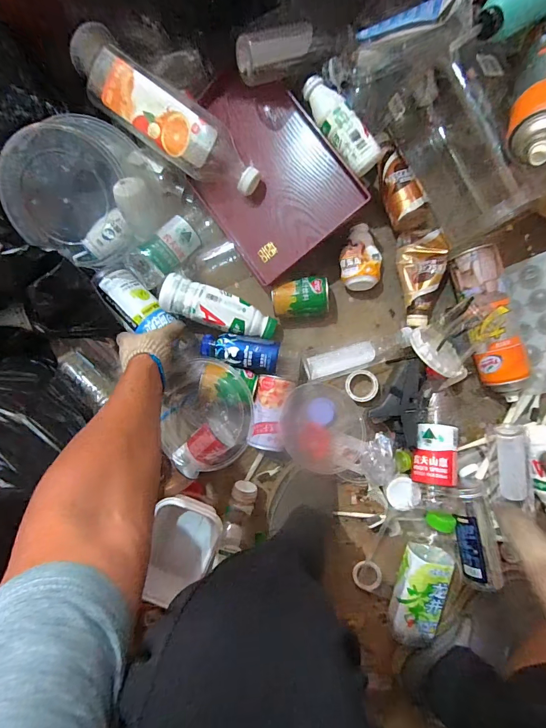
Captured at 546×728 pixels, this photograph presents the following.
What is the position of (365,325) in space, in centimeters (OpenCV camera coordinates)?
(16.3, -6.8, 63.1)

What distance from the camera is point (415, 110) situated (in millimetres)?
566

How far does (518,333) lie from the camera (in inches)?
21.89

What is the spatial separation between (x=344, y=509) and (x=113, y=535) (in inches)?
17.50

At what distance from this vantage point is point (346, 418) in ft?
2.014

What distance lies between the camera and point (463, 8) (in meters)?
0.389

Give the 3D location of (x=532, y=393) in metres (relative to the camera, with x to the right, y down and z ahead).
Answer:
(0.420, 0.048, 0.583)

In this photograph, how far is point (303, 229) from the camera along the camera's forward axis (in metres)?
0.555

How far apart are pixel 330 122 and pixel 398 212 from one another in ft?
0.549

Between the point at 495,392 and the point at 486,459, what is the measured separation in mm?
114

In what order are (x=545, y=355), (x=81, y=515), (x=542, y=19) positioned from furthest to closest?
(x=545, y=355), (x=542, y=19), (x=81, y=515)

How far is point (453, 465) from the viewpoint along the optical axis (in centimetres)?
52.6

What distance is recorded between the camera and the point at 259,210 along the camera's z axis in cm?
57.6

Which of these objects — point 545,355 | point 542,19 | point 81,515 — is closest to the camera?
point 81,515

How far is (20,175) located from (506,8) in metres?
0.638

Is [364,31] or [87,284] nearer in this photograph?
[364,31]

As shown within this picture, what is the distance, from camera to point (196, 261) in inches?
24.11

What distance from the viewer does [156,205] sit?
57.8 centimetres

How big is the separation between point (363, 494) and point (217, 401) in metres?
0.296

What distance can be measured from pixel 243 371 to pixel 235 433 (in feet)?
0.331

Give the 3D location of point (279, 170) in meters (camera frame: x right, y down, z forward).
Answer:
(0.010, -0.299, 0.558)

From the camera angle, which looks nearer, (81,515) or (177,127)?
(81,515)

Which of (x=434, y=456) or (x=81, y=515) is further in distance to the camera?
(x=434, y=456)
